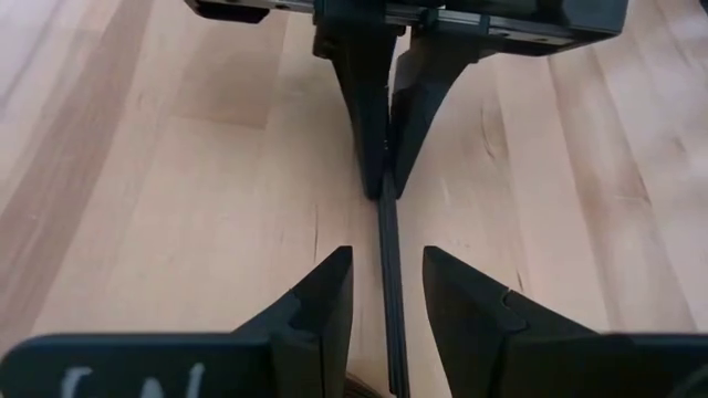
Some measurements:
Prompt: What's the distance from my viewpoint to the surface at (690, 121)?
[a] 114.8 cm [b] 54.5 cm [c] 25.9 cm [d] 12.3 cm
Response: c

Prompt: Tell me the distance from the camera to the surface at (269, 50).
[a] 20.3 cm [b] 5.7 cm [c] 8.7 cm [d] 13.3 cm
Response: a

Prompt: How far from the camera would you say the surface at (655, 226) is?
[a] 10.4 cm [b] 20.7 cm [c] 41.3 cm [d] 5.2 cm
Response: b

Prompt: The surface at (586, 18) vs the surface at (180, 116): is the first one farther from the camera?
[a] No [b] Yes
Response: a

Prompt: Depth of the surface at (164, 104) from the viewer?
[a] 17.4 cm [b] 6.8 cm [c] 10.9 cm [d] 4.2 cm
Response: a

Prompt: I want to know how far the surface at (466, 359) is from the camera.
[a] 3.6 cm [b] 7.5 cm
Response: b

